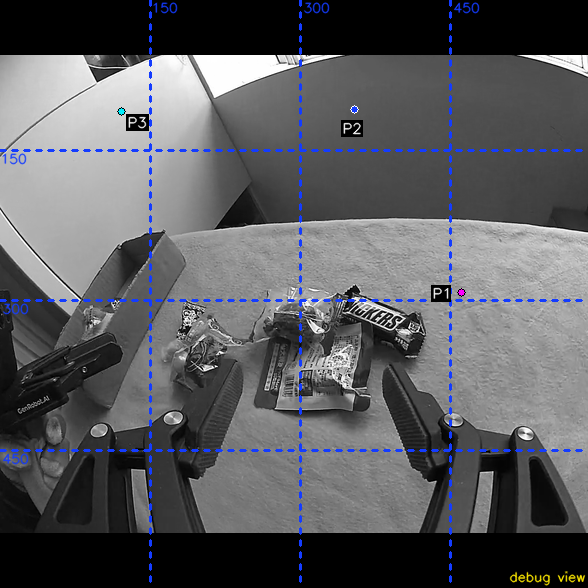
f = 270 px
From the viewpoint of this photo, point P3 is 39.3 cm away.
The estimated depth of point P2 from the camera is 54.0 cm.
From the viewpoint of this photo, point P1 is 20.6 cm away.
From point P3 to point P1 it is 69.0 cm.
